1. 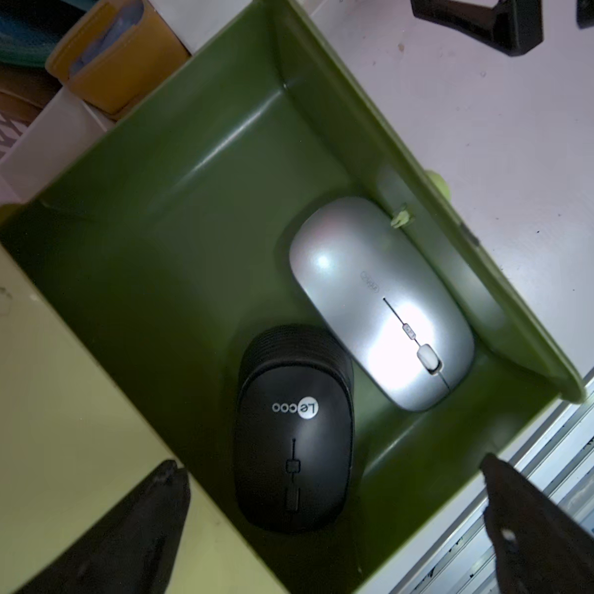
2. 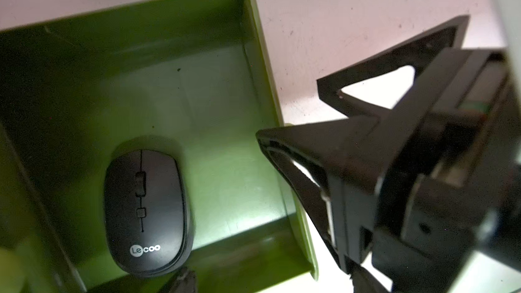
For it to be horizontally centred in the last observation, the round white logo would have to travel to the right.
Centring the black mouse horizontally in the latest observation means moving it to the right.
